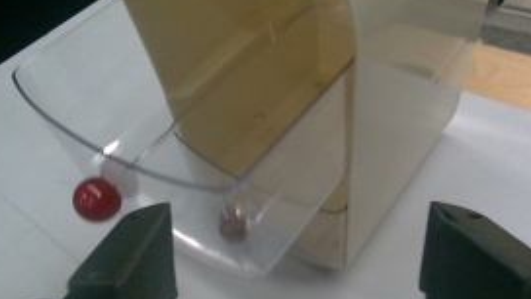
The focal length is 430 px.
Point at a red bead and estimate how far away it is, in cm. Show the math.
Location: (96, 198)
Opposite edges: (73, 199), (120, 199)
Size in pixels = 120 - 73 = 47 px
Physical size: about 1.6 cm
Distance = focal length * physical size / size in pixels = 430 * 1.6 / 47 = 14.6 cm
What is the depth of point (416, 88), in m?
0.21
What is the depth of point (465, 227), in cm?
8.6
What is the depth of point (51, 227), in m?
0.33
